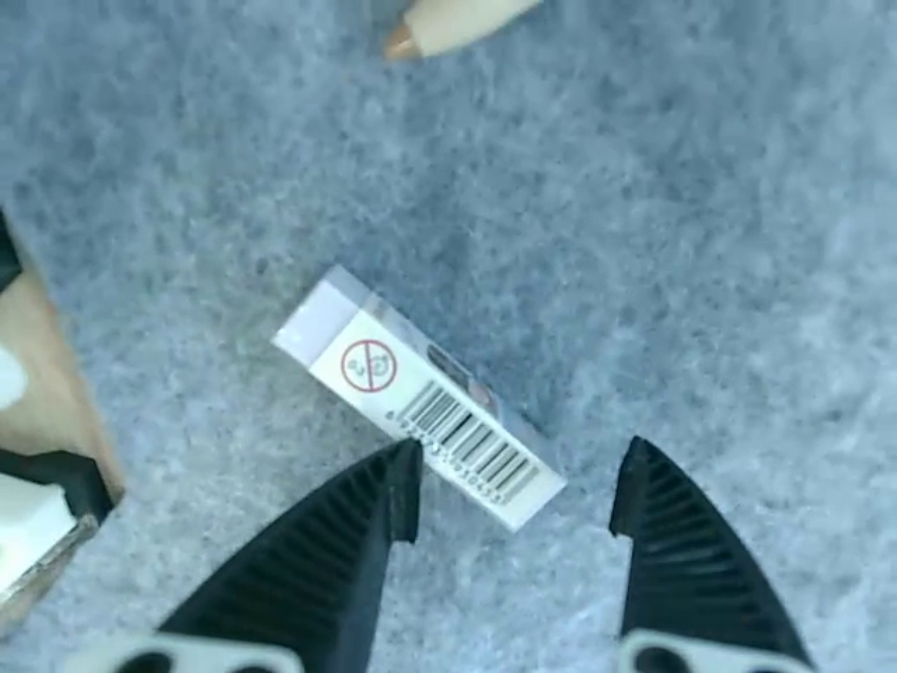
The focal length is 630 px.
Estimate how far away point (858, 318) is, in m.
0.12
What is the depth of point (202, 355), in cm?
12.3
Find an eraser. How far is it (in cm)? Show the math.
Position in the image: (421, 400)
Edges: (395, 439), (458, 362)
Span in the image = √((458 - 395)² + (439 - 362)²) = 99 px
Actual span ≈ 1.9 cm
Depth = focal length × actual span / span in the image = 630 × 1.9 / 99 = 12.1 cm
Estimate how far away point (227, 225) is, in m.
0.12
